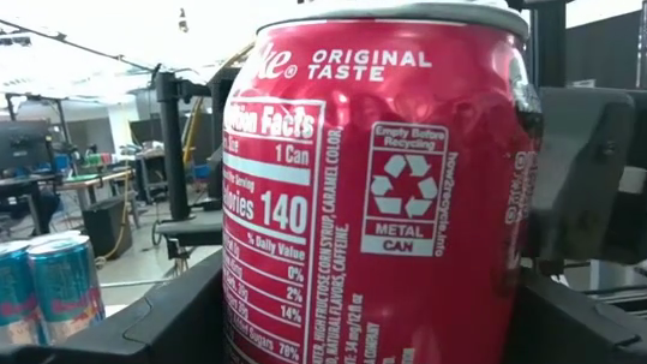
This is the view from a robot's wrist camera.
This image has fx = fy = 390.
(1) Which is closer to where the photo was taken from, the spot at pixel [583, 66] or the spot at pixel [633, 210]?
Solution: The spot at pixel [633, 210], I think.
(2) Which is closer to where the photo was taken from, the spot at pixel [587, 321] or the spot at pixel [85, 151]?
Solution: The spot at pixel [587, 321], I think.
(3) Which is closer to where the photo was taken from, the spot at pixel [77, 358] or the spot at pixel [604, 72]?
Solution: The spot at pixel [77, 358], I think.
